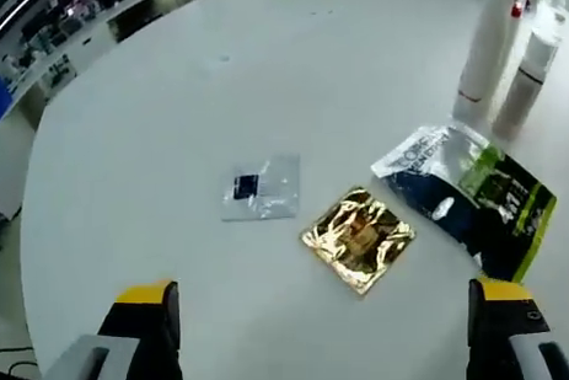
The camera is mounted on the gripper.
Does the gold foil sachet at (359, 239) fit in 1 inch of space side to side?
no

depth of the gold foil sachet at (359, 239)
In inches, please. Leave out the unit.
7.2

